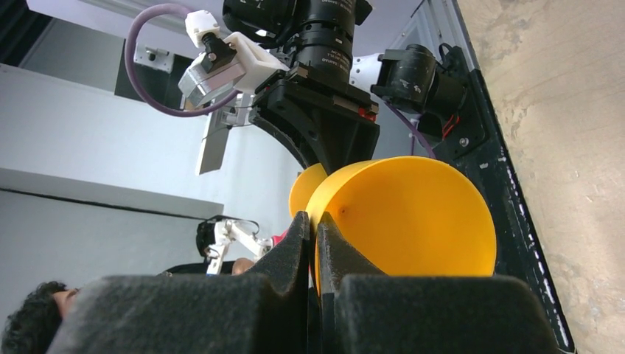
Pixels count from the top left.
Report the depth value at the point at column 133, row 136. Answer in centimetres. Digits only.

262.6

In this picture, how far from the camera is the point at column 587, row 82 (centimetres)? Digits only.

34.8

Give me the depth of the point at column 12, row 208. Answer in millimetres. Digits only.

2260

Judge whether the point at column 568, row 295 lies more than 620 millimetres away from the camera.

no

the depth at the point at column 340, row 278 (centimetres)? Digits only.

7.3

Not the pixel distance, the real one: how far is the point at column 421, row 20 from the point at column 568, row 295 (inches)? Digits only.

22.6

